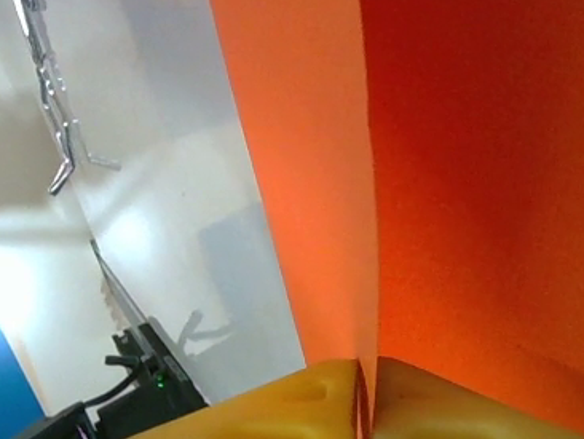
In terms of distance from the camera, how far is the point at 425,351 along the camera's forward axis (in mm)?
110

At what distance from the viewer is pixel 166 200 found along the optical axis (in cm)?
29.5

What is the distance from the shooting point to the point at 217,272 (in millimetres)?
264

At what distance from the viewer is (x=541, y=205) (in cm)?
7.8

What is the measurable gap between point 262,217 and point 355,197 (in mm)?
65

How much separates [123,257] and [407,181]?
1.614 feet

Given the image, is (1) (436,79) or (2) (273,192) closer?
(1) (436,79)

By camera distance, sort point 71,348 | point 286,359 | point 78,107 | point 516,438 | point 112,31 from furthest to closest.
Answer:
point 71,348 > point 78,107 > point 112,31 > point 286,359 > point 516,438

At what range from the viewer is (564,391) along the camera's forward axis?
0.091 m

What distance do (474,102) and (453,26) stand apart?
0.41 inches

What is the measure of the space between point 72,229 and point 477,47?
736 millimetres

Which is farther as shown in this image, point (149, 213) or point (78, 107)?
point (78, 107)

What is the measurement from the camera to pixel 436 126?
0.288ft

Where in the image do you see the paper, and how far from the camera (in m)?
(484, 101), 0.079 m

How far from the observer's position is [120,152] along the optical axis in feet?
1.153

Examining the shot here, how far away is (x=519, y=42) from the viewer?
70 mm

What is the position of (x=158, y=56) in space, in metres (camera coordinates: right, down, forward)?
(-0.044, -0.054, 0.208)

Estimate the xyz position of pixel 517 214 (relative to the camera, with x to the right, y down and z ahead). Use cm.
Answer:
(3.1, -0.1, 8.3)
